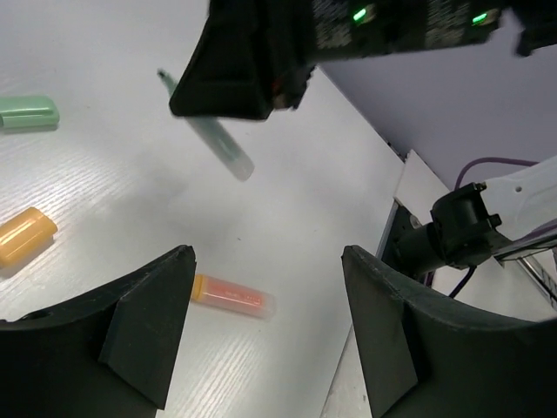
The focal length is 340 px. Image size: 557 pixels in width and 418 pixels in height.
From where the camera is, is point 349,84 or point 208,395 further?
point 349,84

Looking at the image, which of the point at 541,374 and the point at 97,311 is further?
the point at 97,311

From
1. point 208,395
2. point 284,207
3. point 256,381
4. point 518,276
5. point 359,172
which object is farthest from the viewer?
point 518,276

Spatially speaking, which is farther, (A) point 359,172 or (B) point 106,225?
(A) point 359,172

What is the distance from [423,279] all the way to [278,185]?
10.42 inches

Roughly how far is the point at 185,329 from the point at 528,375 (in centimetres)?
26.6

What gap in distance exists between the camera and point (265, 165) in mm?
421

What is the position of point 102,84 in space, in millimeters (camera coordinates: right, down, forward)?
(-174, -126, 329)

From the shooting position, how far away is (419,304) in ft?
0.262

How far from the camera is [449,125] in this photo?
2.158 feet

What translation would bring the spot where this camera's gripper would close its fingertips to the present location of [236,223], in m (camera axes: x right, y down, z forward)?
(-0.040, -0.007, 0.203)

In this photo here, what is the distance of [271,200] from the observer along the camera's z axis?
15.72 inches

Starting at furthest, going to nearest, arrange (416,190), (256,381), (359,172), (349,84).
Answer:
(349,84)
(416,190)
(359,172)
(256,381)

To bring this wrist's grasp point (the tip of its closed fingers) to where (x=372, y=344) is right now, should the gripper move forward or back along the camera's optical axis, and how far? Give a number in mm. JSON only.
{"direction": "back", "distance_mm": 50}

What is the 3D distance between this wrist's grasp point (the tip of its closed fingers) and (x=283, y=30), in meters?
0.122

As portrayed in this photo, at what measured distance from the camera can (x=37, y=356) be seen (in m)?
0.055

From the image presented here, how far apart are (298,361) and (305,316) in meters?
0.046

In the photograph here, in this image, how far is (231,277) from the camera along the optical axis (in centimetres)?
32.1

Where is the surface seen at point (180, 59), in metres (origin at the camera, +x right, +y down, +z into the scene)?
(-0.123, -0.189, 0.414)

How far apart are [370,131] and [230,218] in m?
0.402

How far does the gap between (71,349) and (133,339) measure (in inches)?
1.05

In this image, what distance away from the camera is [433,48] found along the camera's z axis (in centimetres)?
17.9

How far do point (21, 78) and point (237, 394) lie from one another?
319 millimetres

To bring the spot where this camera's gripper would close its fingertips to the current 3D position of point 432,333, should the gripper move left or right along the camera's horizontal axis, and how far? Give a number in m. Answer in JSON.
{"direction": "right", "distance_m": 0.033}

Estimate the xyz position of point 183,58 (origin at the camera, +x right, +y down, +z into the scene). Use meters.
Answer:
(-0.121, -0.191, 0.417)

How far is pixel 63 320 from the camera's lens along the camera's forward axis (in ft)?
0.222

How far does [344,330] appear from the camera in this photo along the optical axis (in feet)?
1.234
